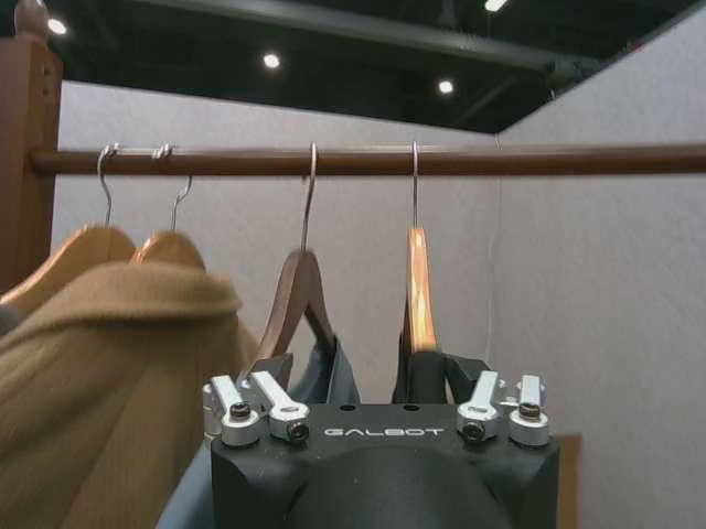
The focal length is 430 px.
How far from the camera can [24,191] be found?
0.413m

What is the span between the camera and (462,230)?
1095 mm
